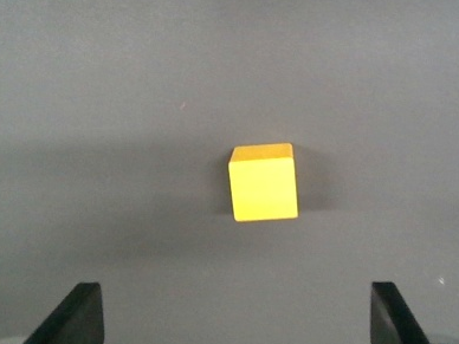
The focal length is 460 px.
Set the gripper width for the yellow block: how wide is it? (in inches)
Probably around 2.0 inches.
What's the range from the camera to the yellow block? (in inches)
Close to 14.0 inches.
